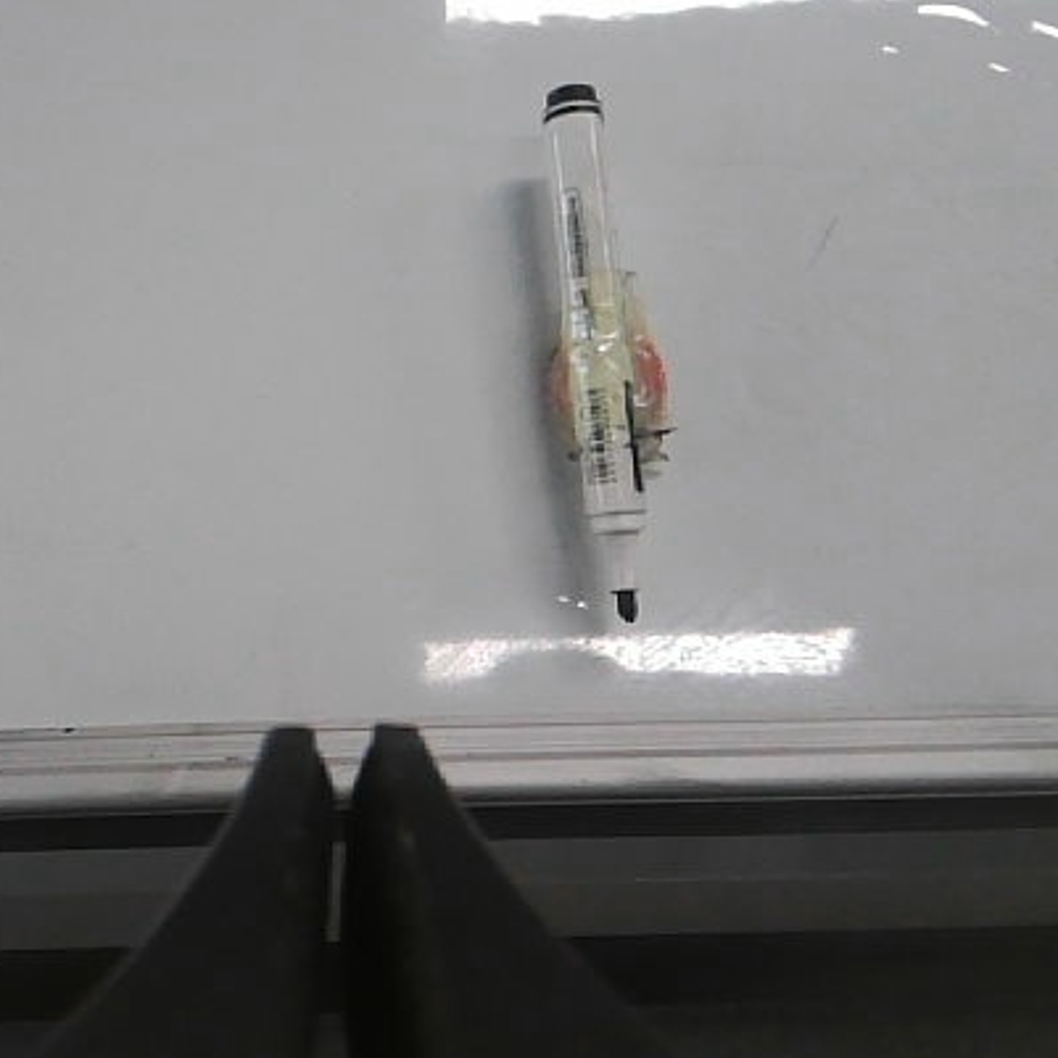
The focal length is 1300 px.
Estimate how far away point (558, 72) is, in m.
0.367
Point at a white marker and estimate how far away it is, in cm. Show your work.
Position in the image: (618, 386)
Edge pixels: (570, 85), (639, 533)
Span in pixels = sqrt((639 - 570)**2 + (533 - 85)**2) = 453 px
True span ~ 11.6 cm
Depth = focal length * true span / span in pixels = 1300 * 11.6 / 453 = 33.3 cm
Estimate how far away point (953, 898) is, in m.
0.353
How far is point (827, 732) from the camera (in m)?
0.328
